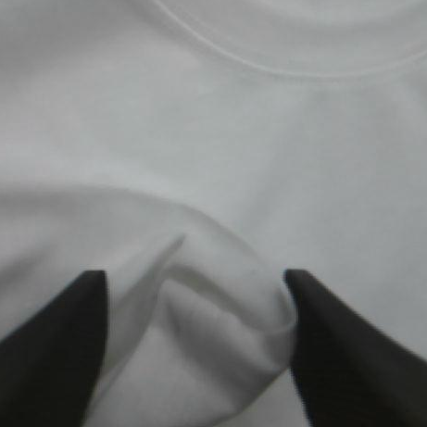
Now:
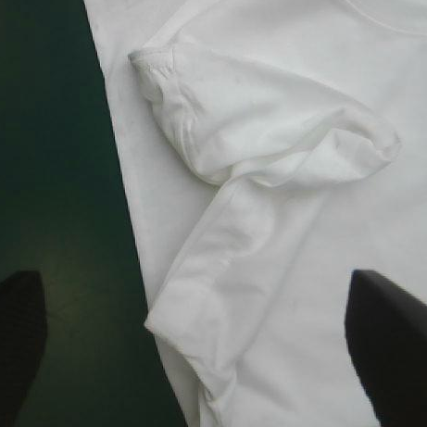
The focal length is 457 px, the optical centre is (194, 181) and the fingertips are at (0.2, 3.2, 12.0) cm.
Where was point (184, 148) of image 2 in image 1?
out of view
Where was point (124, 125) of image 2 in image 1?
out of view
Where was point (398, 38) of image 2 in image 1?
[272, 84]
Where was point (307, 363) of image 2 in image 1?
out of view
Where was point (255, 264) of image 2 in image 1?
out of view
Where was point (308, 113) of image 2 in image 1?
[114, 259]
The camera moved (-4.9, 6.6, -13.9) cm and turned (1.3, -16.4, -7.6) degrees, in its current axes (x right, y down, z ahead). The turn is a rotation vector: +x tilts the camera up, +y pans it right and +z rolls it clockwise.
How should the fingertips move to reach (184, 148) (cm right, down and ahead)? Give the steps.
In image 1: out of view, so can't triangulate
Estimated depth ≈ 25.4 cm
Right of the camera = (x - centre x) * depth / focal length = (184 - 194) * 25.4 / 457 = -0.6 cm
Down from the camera = (y - centre y) * depth / focal length = (148 - 181) * 25.4 / 457 = -1.8 cm
From the fingertips = (right, down, depth) - fingertips = (-0.6, -1.8, 25.4) - (0.2, 3.2, 12.0) = (-0.8, -5.0, 13.4) cm
Between the fingers? no
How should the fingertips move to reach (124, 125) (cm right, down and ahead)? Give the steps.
In image 1: out of view, so can't triangulate
Estimated depth ≈ 28.6 cm
Right of the camera = (x - centre x) * depth / focal length = (124 - 194) * 28.6 / 457 = -4.4 cm
Down from the camera = (y - centre y) * depth / focal length = (125 - 181) * 28.6 / 457 = -3.5 cm
From the fingertips = (right, down, depth) - fingertips = (-4.4, -3.5, 28.6) - (0.2, 3.2, 12.0) = (-4.6, -6.7, 16.6) cm
Between the fingers? no
